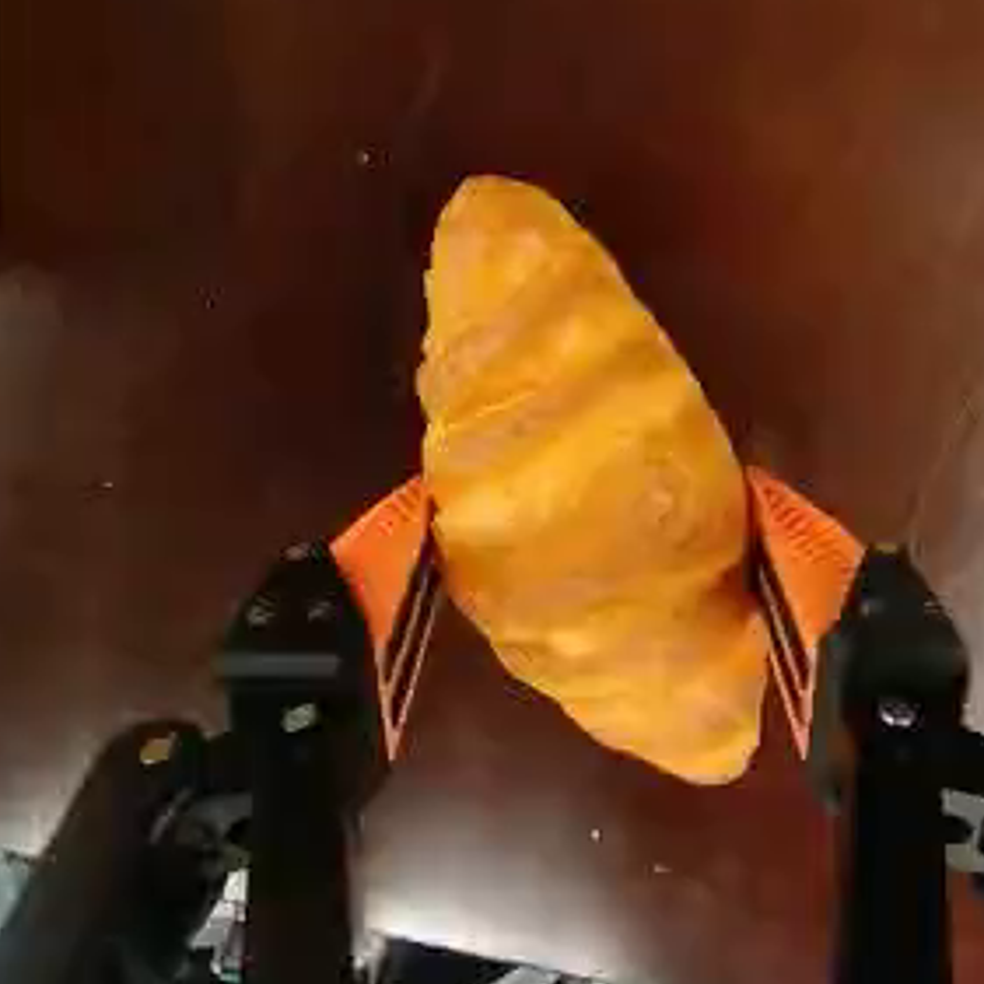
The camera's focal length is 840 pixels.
the croissant measured width: 0.06 metres
physical length of the croissant: 0.12 metres
